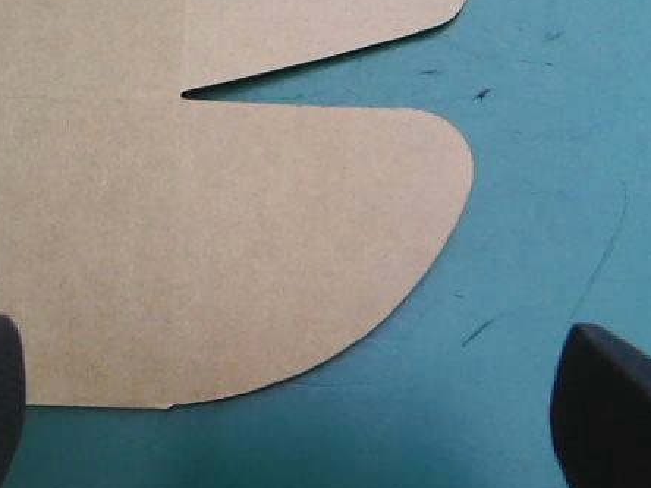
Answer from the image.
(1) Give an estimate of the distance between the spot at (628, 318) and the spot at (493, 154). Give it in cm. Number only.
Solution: 6.3
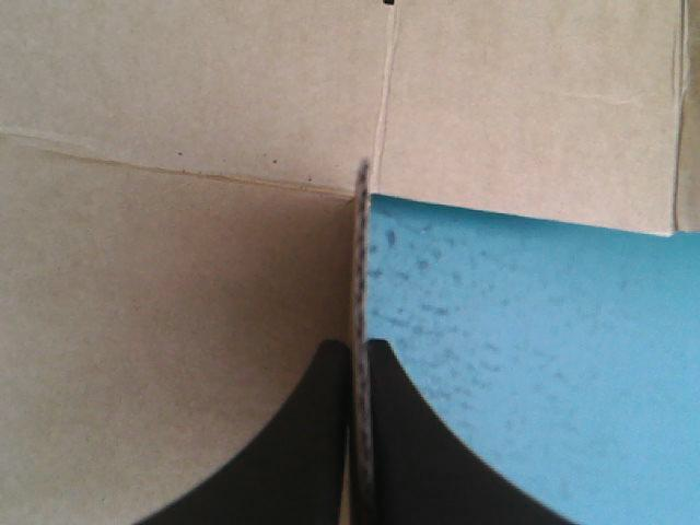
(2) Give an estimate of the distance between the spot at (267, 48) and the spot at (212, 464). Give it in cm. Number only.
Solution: 14.0
